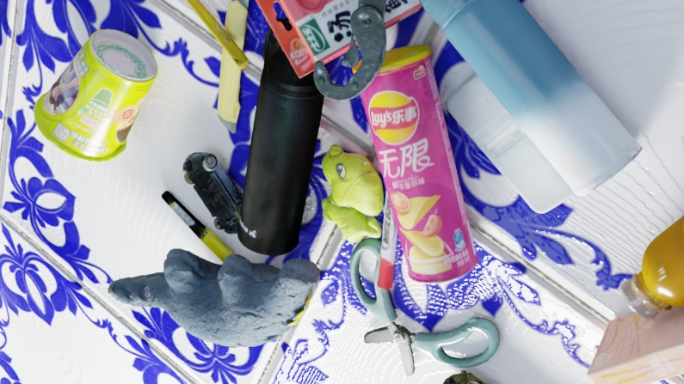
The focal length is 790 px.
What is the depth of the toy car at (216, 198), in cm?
90.4
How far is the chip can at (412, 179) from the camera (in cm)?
72.3
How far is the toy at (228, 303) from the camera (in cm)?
91.3
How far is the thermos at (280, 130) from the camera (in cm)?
80.9
